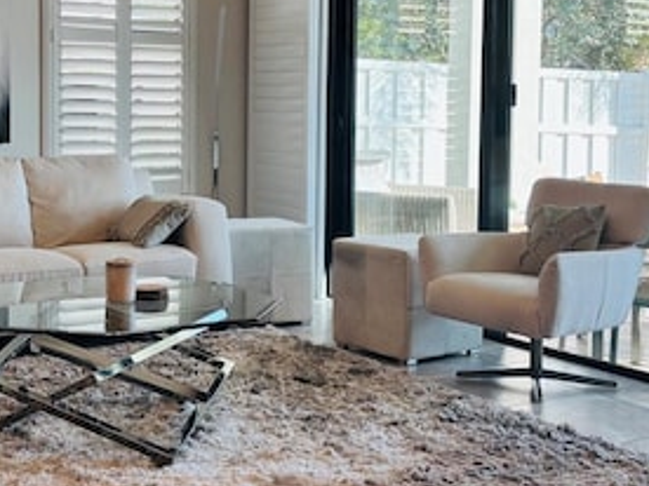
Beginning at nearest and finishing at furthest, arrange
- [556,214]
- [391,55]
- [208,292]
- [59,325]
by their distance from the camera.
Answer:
[59,325], [208,292], [556,214], [391,55]

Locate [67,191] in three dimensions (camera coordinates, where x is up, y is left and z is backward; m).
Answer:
(0.26, 1.29, -5.40)

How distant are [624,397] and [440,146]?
71.2 inches

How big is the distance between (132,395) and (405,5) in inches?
114

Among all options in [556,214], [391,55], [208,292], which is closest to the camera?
[208,292]

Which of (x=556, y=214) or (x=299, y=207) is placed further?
(x=299, y=207)

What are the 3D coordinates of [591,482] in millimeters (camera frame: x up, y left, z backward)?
(-699, -779, -3369)

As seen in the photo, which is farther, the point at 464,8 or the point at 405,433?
the point at 464,8

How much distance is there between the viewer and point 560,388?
4574 millimetres

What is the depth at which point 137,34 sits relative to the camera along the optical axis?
6205 millimetres

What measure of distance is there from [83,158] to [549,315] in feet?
8.49

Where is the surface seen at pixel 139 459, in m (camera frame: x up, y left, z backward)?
(-0.67, 0.57, -3.42)

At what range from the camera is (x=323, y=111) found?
634cm

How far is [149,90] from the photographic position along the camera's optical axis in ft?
20.6

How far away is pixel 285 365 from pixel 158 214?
105 cm

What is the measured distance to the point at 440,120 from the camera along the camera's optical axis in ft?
19.0

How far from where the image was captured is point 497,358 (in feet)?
16.7

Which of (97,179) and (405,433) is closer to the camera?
(405,433)

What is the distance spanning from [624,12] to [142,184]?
2.55 metres

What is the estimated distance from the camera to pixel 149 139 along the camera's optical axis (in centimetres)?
632

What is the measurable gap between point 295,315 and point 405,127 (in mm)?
1204

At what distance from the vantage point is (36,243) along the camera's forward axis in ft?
17.3

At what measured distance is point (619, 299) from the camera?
4.53m
